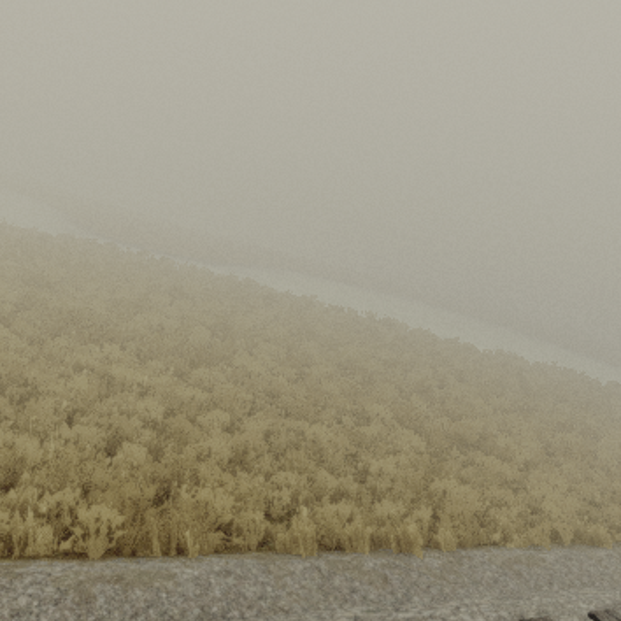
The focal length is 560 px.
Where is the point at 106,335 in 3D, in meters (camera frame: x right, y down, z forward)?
(-4.60, 0.60, 12.54)

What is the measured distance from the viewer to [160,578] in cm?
491

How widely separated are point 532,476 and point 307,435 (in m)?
5.06

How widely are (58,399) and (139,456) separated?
76.6 inches

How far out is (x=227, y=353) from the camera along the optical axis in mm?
14503

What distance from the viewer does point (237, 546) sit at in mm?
6449

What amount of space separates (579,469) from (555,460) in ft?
1.77

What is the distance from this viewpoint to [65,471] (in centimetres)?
643

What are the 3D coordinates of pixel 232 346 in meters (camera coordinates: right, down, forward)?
(-2.06, 0.97, 14.71)

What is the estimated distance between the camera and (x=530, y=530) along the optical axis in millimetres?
8659

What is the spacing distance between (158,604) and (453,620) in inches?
108

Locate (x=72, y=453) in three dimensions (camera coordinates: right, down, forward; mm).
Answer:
(-2750, 1663, 6429)

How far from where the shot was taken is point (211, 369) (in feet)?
40.0

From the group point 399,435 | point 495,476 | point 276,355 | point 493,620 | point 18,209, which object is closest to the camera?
point 493,620

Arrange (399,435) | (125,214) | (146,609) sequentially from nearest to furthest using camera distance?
(146,609), (399,435), (125,214)

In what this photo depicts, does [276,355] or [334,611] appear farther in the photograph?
[276,355]

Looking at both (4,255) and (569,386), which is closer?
(4,255)

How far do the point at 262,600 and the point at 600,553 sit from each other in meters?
5.61

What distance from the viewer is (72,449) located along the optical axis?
6360 millimetres

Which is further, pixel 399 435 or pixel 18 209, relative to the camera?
pixel 18 209

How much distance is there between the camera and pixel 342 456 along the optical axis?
9.49m

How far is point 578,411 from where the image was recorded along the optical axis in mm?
18404
